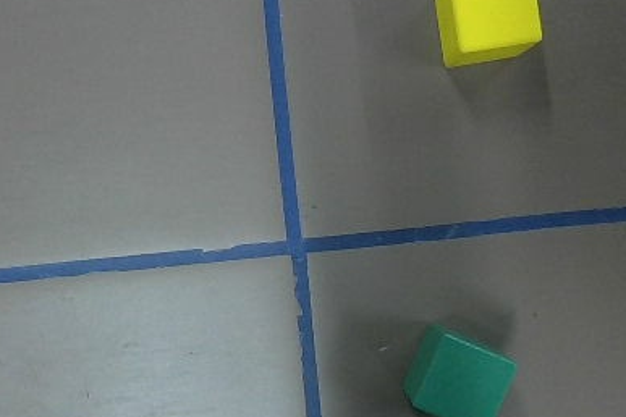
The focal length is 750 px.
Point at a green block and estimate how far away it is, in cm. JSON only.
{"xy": [458, 380], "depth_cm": 46.0}
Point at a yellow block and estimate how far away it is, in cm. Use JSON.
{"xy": [487, 8], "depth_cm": 44.7}
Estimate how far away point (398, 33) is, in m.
0.499
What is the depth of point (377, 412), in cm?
51.4
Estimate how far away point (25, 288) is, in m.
0.513
